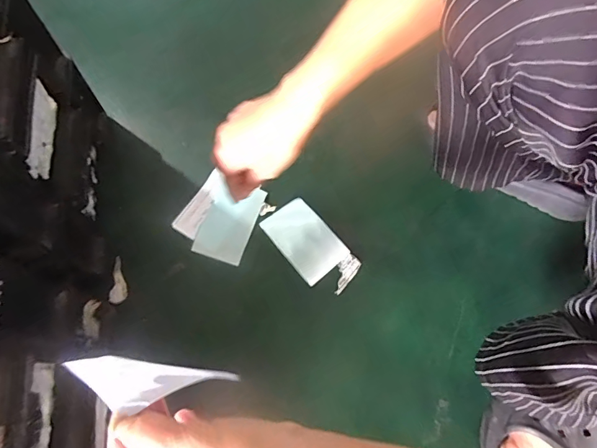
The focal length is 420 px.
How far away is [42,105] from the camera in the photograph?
432mm

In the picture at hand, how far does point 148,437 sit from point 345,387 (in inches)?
11.40

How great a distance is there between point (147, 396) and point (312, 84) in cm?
25.6

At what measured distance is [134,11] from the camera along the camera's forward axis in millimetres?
670

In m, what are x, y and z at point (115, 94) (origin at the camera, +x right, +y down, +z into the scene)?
(-0.265, -0.187, 0.611)

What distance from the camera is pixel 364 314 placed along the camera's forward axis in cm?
50.3

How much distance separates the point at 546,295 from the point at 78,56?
70.6 centimetres

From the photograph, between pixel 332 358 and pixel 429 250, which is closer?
pixel 332 358

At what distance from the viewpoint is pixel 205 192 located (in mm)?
550

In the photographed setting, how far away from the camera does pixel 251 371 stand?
0.46 m

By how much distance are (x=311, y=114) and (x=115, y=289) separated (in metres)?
0.32

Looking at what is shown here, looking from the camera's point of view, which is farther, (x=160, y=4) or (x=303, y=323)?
(x=160, y=4)

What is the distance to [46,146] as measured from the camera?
42.3 centimetres

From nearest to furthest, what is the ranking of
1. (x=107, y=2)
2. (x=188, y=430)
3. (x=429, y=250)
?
(x=188, y=430), (x=429, y=250), (x=107, y=2)

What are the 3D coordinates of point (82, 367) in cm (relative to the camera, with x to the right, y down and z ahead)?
(-13.6, 9.0, 26.7)

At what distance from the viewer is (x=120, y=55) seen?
0.63 metres

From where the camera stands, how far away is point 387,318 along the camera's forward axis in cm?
50.3

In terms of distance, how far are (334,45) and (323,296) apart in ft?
0.93

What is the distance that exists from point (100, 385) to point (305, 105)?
249 mm

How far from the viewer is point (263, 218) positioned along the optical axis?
1.769 feet

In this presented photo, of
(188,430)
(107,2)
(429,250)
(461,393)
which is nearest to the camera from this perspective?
(188,430)

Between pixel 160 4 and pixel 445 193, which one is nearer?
pixel 445 193

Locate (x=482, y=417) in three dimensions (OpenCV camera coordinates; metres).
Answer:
(0.199, 0.210, 0.458)
